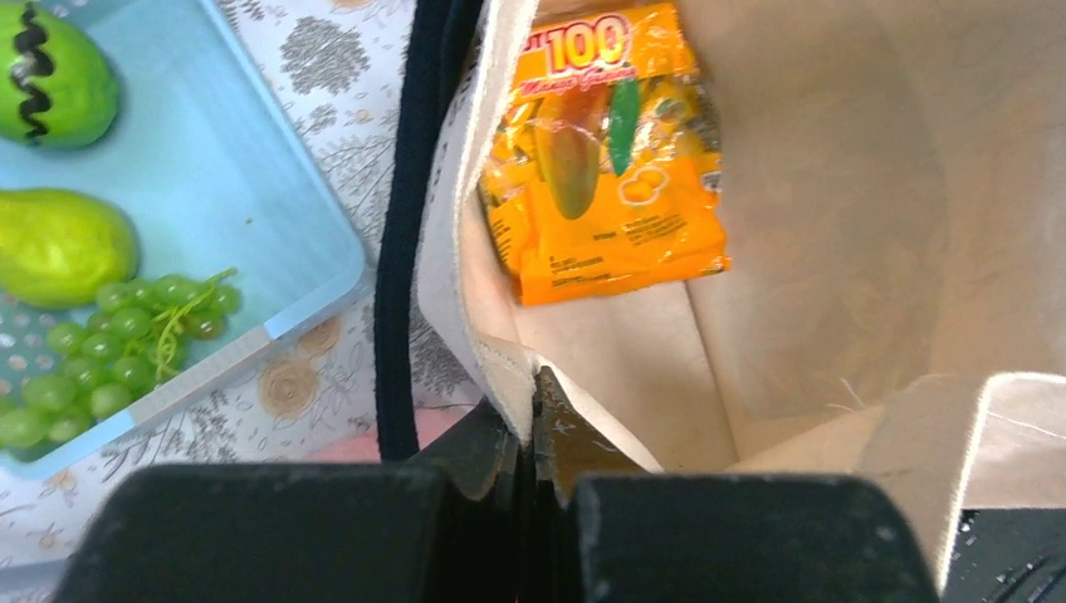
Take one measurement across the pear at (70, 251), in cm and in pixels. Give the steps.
Real size ≈ 6.8 cm
Endpoints: (70, 191), (70, 307)
Size in pixels = 307 - 191 = 116 px
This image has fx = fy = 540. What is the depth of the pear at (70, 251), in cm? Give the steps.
Distance = focal length * real size / size in pixels = 540 * 6.8 / 116 = 31.7 cm
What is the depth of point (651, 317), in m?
0.36
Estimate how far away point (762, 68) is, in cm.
31.0
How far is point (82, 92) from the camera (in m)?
0.32
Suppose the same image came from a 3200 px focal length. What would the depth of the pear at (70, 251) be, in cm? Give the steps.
Distance = focal length * real size / size in pixels = 3200 * 6.8 / 116 = 187.6 cm
